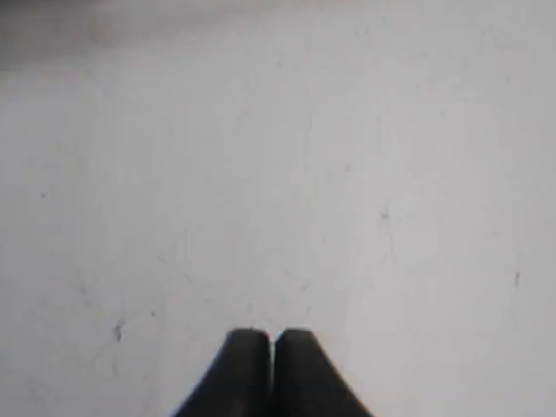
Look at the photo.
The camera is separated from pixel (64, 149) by 26.3 cm.
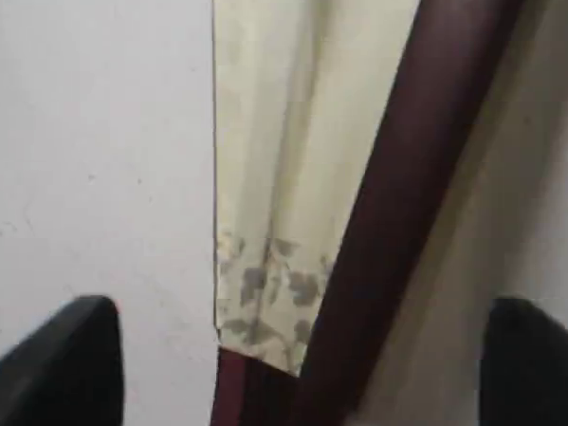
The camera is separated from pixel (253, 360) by 17.1 cm.
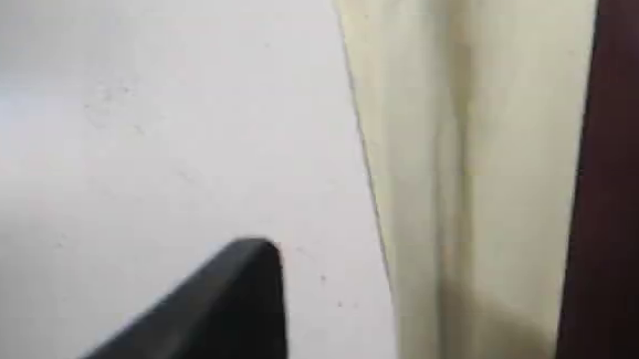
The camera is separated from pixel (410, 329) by 13.9 cm.
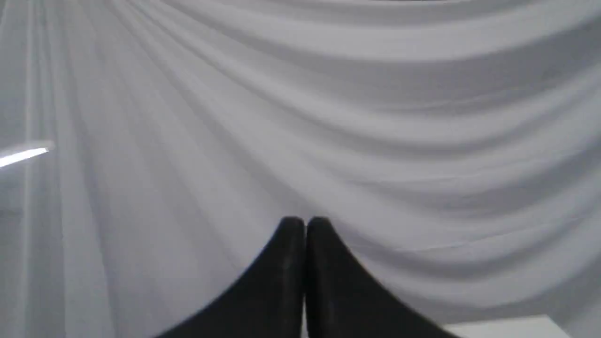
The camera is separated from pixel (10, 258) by 115.7 cm.
